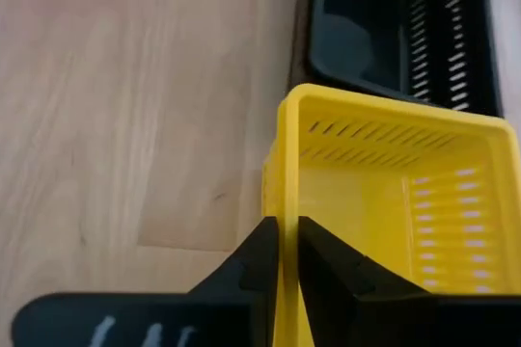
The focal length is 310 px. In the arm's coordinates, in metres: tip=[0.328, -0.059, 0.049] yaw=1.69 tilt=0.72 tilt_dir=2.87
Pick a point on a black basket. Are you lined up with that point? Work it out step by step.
Black basket: pixel (402, 49)
Going straight down, the gripper lands at: (242, 241)
Gap right in the image ≈ 0.119 m
Gap up in the image ≈ 0.141 m
Image right, in the arm's axes = (cos(yaw), sin(yaw)) = (cos(1.69), sin(1.69)) = (-0.119, 0.993)
Image up, in the arm's axes = (-sin(yaw), cos(yaw)) = (-0.993, -0.119)
Move = gap right * image right + gap up * image up = 0.119 * (-0.119, 0.993) + 0.141 * (-0.993, -0.119) = (-0.154, 0.101) m
Goal = tip + move = (0.328, -0.059) + (-0.154, 0.101) = (0.174, 0.042) m
Length of the move = sqrt((-0.154)^2 + 0.101^2) = 0.184 m
Lined up (within 0.02 m)? 0.184 >= 0.02, so no
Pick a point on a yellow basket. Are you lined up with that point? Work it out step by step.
Yellow basket: pixel (398, 170)
Going straight down, the gripper lands at: (242, 241)
Gap right in the image ≈ 0.088 m
Gap up in the image ≈ 0.042 m
Image right, in the arm's axes = (cos(yaw), sin(yaw)) = (cos(1.69), sin(1.69)) = (-0.119, 0.993)
Image up, in the arm's axes = (-sin(yaw), cos(yaw)) = (-0.993, -0.119)
Move = gap right * image right + gap up * image up = 0.088 * (-0.119, 0.993) + 0.042 * (-0.993, -0.119) = (-0.052, 0.082) m
Goal = tip + move = (0.328, -0.059) + (-0.052, 0.082) = (0.276, 0.023) m
Length of the move = sqrt((-0.052)^2 + 0.082^2) = 0.097 m
Lined up (within 0.02 m)? 0.097 >= 0.02, so no
